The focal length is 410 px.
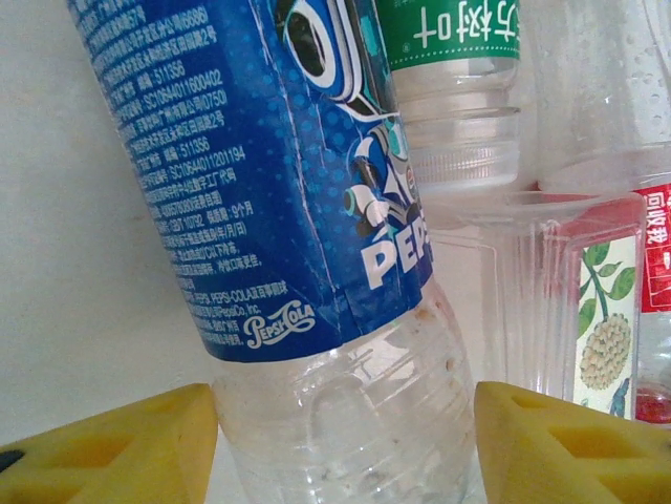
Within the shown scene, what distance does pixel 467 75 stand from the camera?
3.84 inches

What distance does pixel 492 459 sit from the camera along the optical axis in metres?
0.082

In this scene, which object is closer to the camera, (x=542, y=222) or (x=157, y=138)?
(x=157, y=138)

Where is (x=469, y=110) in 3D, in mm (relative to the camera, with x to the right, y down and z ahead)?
(33, -35, 101)

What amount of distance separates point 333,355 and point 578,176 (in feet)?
0.396

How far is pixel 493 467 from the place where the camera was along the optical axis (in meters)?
0.082

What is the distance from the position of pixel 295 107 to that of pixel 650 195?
127mm

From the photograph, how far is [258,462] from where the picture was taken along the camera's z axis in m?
0.083

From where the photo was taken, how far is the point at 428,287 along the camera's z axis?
0.278 feet

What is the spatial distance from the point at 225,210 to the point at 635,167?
0.439 ft

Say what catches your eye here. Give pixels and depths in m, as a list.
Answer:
- blue-labelled bottle (283, 189): 0.064 m

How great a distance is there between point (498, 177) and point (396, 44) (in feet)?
0.142

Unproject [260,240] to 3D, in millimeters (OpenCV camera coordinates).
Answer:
(-12, -2, 65)

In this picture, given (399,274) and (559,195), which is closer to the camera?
(399,274)

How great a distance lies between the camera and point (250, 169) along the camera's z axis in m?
0.062

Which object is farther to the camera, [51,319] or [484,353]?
[484,353]

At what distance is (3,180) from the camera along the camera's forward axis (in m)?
0.093

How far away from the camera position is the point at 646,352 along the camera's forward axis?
0.516 ft
